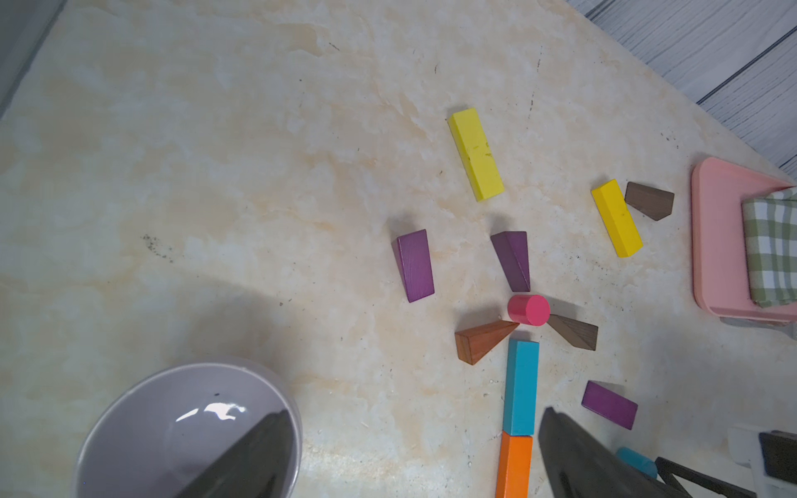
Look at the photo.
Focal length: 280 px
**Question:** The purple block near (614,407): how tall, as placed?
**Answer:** Roughly 2.2 cm

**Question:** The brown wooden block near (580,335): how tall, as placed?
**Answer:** Roughly 2.9 cm

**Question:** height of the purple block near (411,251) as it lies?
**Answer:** Roughly 2.2 cm

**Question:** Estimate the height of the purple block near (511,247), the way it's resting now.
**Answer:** Roughly 2.9 cm

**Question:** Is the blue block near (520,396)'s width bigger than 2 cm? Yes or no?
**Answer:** Yes

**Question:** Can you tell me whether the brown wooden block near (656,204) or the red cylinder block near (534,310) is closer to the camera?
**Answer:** The red cylinder block

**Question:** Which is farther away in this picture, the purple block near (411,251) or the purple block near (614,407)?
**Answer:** The purple block near (614,407)

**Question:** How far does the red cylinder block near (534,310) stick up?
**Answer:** Roughly 2.9 cm

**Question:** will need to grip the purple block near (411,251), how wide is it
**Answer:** Roughly 3.1 cm

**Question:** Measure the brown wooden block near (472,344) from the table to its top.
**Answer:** Roughly 2.7 cm

